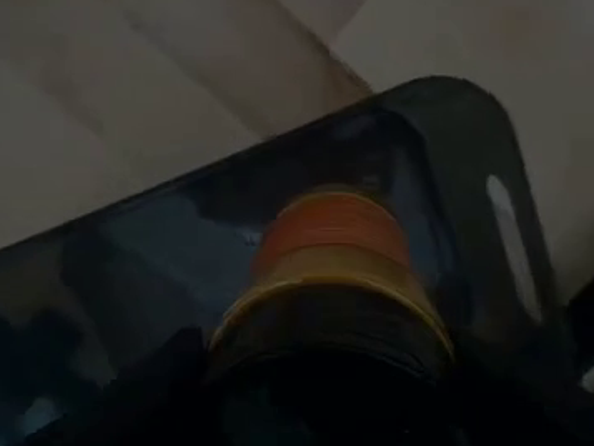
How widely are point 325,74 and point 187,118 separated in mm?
63

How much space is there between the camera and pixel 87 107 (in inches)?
9.28

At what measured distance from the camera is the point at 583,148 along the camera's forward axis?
0.816 feet

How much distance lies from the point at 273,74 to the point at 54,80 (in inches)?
3.71

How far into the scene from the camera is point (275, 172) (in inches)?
9.23

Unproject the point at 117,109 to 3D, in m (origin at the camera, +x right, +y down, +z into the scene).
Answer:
(-0.078, -0.049, 0.237)

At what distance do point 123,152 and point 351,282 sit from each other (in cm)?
17.4

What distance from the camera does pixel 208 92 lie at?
0.237 metres

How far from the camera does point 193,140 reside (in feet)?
0.795

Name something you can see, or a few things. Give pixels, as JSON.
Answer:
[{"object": "grey bin", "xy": [451, 137]}]

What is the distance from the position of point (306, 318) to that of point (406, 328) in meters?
0.017

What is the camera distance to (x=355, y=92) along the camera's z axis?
0.788ft

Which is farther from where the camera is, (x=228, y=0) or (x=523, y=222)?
(x=523, y=222)

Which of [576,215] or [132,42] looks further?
[576,215]

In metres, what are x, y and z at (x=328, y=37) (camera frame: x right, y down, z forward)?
(0.013, -0.078, 0.233)

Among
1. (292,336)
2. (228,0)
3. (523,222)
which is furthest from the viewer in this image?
(523,222)

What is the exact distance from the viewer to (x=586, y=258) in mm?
263

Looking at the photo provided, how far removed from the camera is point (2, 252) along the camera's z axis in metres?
0.248
